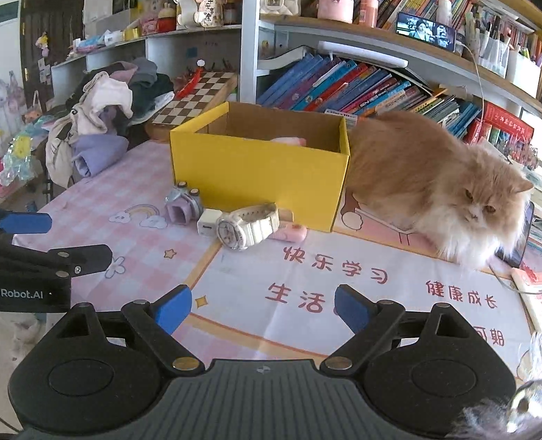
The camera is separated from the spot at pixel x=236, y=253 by 0.314 m.
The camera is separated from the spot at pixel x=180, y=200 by 0.338 m.
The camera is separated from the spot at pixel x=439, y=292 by 0.278 m.
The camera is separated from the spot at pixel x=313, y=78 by 0.634 m.
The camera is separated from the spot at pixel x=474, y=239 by 0.299 m.
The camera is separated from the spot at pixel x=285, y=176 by 0.320 m.
